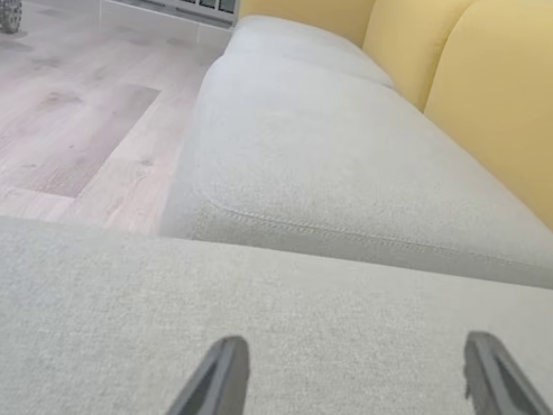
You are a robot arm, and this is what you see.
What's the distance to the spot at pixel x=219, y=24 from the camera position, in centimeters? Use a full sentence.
The spot at pixel x=219, y=24 appears at a camera distance of 404.4 cm.

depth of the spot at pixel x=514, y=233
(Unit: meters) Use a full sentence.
From where the picture was taken, the spot at pixel x=514, y=233 is about 0.720 m away.

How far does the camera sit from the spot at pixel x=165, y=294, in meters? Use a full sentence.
From the viewpoint of this photo, the spot at pixel x=165, y=294 is 0.374 m away.

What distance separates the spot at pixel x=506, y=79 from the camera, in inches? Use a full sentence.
The distance from the camera to the spot at pixel x=506, y=79 is 47.1 in.

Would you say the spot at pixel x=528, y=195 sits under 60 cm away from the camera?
no

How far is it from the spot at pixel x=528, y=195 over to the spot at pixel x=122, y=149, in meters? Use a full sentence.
The distance separating the spot at pixel x=528, y=195 and the spot at pixel x=122, y=149 is roughly 1.209 m.

